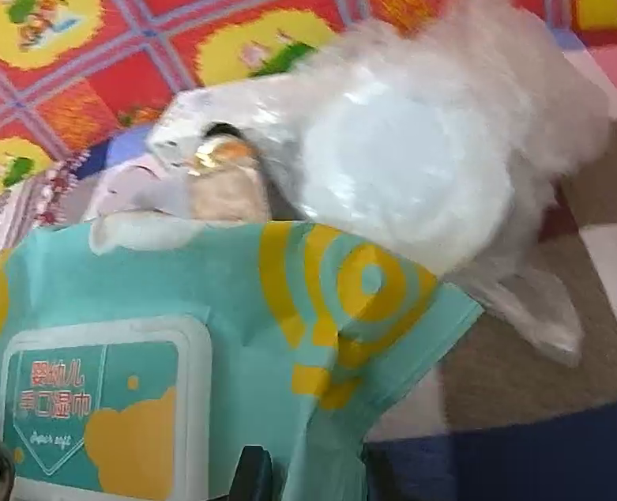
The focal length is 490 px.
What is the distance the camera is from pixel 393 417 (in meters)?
0.170

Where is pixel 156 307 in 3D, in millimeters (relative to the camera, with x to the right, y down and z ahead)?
(-44, 16, 137)

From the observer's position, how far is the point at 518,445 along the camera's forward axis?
0.146 m

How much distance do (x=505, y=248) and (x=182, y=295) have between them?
12.3cm

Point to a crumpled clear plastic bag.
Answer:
[411, 176]

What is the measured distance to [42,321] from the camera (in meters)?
0.152

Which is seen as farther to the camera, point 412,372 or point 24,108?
point 24,108

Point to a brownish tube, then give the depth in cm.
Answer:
[223,176], 23.9 cm

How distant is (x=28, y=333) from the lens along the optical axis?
152 millimetres

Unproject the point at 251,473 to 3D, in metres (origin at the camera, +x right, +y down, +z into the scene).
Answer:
(-0.013, 0.048, 0.097)

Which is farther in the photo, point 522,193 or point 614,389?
point 522,193

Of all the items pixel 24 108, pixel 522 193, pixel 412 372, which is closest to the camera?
pixel 412 372

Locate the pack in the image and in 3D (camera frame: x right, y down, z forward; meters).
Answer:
[159, 311], at (-0.043, 0.017, 0.136)

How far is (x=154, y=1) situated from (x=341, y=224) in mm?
240

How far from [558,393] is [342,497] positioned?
0.097 metres

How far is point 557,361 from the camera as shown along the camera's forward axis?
0.523ft

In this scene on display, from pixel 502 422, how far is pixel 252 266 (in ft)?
0.337

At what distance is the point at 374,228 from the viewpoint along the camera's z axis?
198 mm

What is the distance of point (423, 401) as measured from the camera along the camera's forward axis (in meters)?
0.169

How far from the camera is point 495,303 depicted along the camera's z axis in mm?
180
